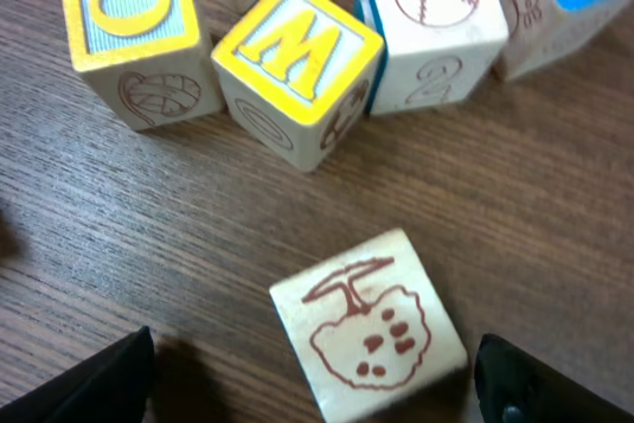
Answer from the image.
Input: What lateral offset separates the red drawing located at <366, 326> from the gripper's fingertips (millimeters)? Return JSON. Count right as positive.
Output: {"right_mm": 10}
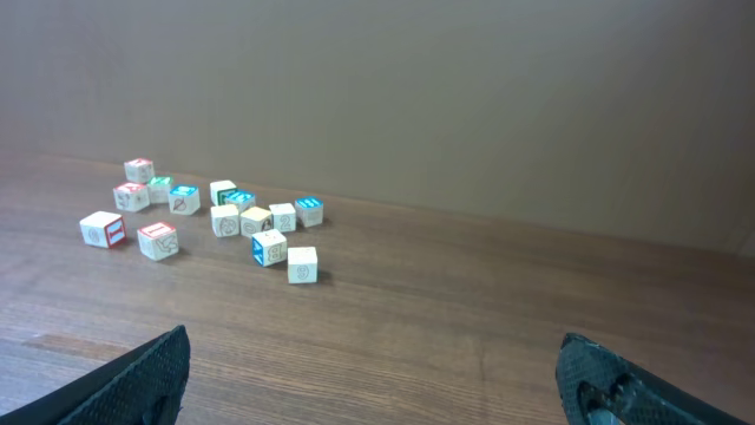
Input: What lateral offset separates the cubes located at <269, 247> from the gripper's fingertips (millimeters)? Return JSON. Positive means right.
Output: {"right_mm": -119}
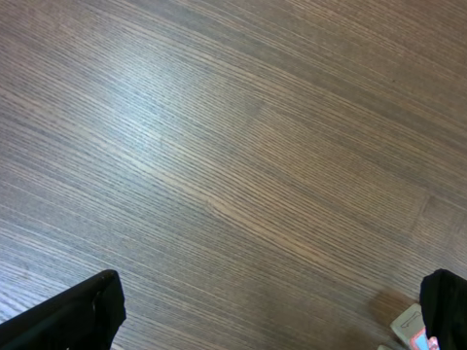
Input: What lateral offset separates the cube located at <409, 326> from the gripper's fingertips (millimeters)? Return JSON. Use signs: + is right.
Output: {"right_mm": 103}
